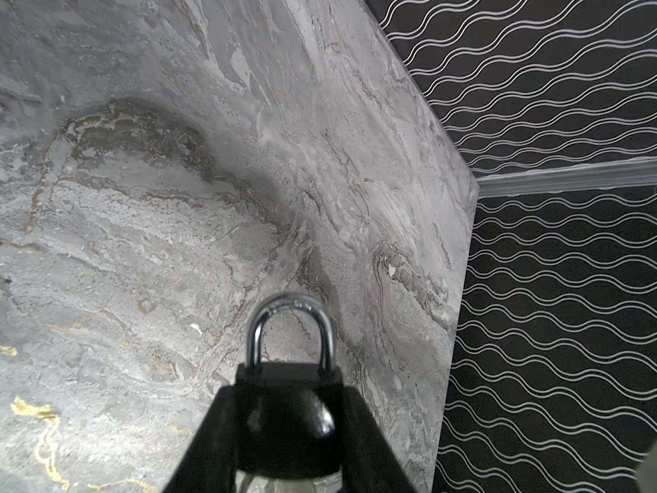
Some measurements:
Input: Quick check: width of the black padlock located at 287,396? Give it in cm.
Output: Close to 3.1 cm.
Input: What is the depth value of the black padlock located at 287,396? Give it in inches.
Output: 3.2 in or so.
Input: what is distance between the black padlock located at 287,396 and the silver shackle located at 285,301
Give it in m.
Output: Best guess: 0.024 m.
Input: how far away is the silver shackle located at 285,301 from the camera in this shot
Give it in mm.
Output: 87 mm, roughly.
